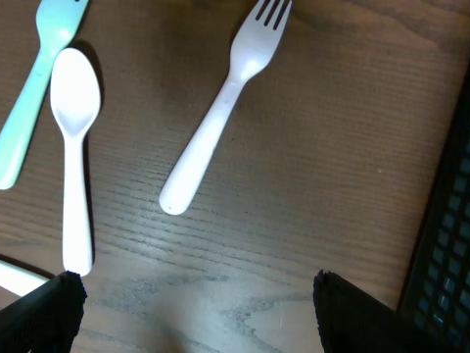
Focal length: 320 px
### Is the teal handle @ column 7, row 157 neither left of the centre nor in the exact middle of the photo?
no

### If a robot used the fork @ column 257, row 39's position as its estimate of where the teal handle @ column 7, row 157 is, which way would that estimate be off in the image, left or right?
right

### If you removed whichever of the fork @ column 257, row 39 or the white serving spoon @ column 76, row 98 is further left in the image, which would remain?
the fork

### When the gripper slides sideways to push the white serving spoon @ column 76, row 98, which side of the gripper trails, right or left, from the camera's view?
right

